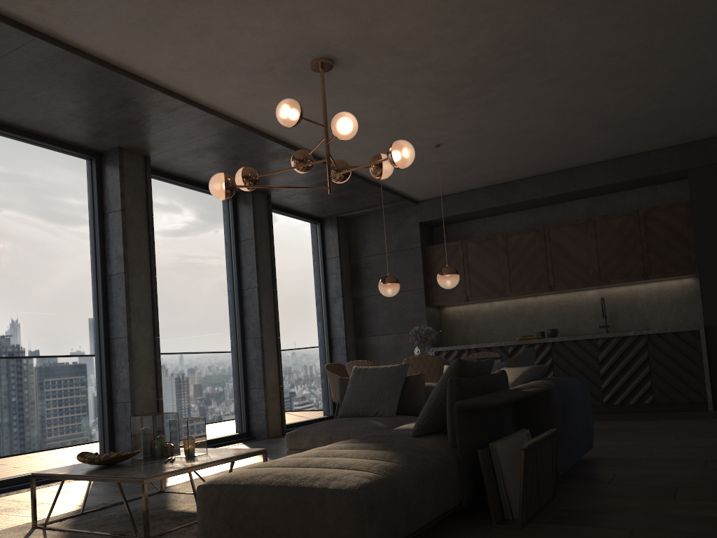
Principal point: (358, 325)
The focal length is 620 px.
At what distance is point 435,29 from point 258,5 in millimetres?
1234

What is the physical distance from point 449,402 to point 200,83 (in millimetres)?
3310

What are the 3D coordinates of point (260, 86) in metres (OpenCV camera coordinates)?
(-0.78, -1.91, 4.93)

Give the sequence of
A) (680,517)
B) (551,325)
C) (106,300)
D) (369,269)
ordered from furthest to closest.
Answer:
(369,269) > (551,325) > (106,300) > (680,517)

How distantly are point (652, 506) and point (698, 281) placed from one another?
17.6 feet

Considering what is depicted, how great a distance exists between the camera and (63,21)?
386 centimetres

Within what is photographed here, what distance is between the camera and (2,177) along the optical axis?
5.15m

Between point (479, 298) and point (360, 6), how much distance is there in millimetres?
5095

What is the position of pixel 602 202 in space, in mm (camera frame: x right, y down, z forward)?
(3164, -1602, 8017)

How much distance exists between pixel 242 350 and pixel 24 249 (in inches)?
110

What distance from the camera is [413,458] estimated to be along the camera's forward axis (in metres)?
2.75

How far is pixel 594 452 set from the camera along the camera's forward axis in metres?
4.65

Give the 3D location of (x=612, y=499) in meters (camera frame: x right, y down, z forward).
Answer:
(1.30, 0.89, 3.18)

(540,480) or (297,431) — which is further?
(297,431)

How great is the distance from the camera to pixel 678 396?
702 cm

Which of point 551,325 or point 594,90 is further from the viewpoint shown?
point 551,325

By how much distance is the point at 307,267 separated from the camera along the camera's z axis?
8.88 metres

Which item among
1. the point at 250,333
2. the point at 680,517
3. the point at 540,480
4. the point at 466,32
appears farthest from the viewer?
the point at 250,333

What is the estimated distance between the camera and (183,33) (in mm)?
4105

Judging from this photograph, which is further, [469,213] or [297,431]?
[469,213]

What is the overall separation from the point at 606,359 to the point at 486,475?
16.9ft

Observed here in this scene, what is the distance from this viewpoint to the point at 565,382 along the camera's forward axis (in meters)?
4.03

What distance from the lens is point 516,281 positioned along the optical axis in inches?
324
